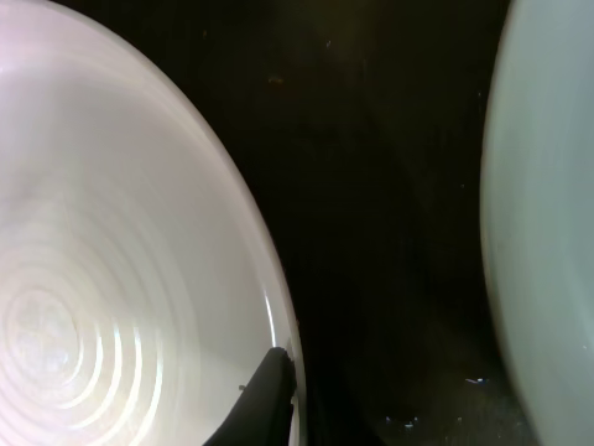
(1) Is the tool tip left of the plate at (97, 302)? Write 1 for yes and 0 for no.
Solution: 0
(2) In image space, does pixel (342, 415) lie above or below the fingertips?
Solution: below
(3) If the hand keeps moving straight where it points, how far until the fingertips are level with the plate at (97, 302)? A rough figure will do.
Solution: 3 centimetres
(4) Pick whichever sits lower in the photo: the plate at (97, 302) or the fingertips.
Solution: the fingertips
